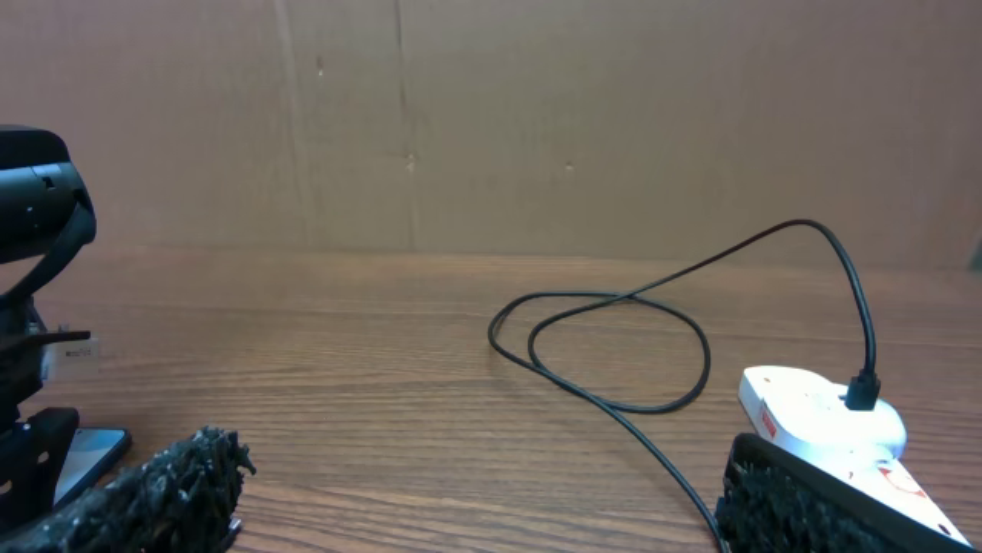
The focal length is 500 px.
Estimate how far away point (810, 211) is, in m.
0.569
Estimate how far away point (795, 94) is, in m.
0.522
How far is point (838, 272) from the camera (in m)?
0.573
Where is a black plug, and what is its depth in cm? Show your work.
Location: (864, 384)
Edges: (857, 409), (869, 371)
Size in pixels = √((869 - 857)² + (409 - 371)²) = 40 px
True size ≈ 2.4 cm
Depth = focal length · true size / size in pixels = 500 · 2.4 / 40 = 30.0 cm
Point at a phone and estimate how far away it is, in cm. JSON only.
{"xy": [100, 444], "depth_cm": 33.6}
